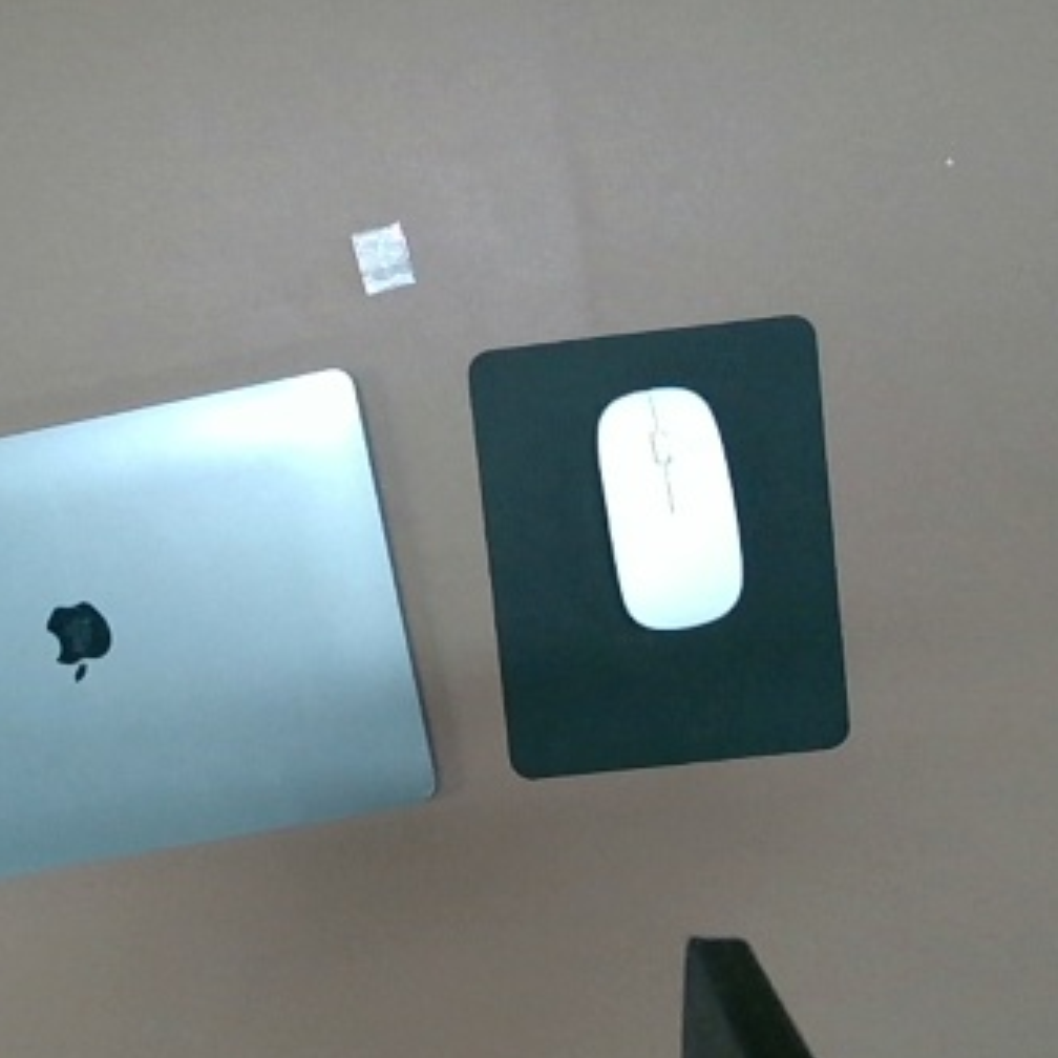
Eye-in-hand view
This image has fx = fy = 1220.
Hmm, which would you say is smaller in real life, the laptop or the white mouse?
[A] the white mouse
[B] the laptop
A
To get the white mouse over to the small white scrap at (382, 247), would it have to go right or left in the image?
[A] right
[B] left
B
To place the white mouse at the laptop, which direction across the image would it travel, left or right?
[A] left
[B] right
A
